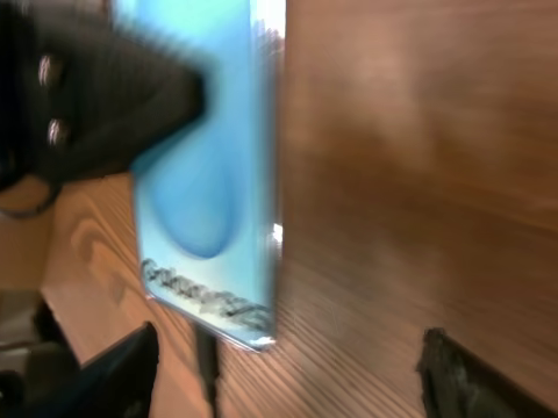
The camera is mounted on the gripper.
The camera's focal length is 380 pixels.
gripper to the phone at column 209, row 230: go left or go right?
left

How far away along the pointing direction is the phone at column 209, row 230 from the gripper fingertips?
~1.3 in

